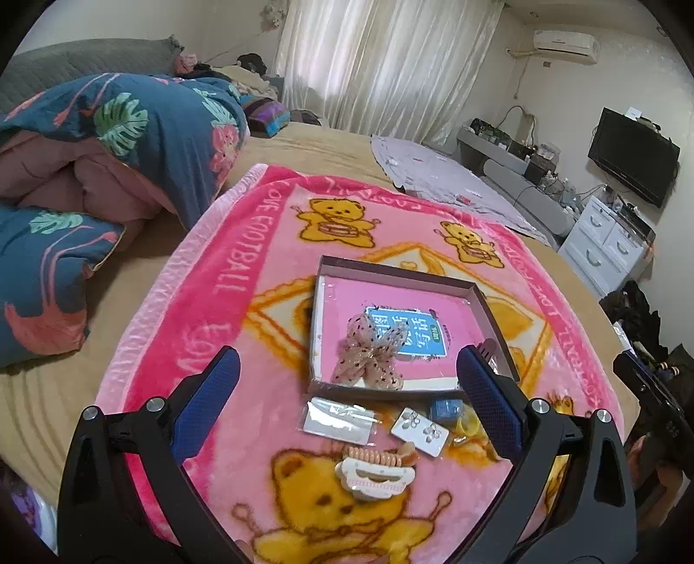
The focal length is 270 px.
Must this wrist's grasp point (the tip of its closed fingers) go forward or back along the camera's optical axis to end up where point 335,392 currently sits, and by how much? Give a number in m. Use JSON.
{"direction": "forward", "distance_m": 0.140}

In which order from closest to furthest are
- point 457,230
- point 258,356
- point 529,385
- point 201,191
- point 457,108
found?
point 258,356, point 529,385, point 201,191, point 457,230, point 457,108

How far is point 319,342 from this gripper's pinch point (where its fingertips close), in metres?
0.221

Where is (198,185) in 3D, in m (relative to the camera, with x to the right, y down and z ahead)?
(-0.267, -0.165, 0.411)

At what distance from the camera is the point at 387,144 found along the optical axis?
145.2 cm

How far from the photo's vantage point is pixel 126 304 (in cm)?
31.1

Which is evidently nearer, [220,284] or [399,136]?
[220,284]

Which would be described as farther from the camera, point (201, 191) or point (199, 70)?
point (199, 70)

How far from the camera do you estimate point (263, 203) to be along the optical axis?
58.6cm

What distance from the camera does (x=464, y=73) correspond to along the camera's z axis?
204.4 cm

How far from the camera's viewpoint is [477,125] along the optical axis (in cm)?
245.9

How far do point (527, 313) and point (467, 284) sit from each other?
0.194 meters

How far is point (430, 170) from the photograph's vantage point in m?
1.238

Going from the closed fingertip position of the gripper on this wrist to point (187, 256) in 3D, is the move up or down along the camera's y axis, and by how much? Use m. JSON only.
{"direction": "up", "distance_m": 0.068}

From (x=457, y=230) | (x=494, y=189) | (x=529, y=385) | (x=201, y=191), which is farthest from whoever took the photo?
(x=494, y=189)

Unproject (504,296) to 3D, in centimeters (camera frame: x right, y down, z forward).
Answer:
(36.5, 4.6, 53.9)

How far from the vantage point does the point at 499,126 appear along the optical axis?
96.36 inches

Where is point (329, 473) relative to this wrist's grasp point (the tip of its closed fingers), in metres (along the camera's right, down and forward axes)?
(-0.016, 0.162, 0.082)

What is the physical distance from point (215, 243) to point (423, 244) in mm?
458

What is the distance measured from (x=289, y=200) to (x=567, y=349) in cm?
76.5

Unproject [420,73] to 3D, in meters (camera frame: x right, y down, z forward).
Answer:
(0.759, -2.075, 2.080)

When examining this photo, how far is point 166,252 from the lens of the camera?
1.381ft

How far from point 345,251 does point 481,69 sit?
309.3cm

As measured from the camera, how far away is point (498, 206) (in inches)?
41.34

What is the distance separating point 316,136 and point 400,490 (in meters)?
1.425

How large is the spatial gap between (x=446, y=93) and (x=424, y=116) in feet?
1.257

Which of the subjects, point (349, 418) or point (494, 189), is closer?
point (349, 418)
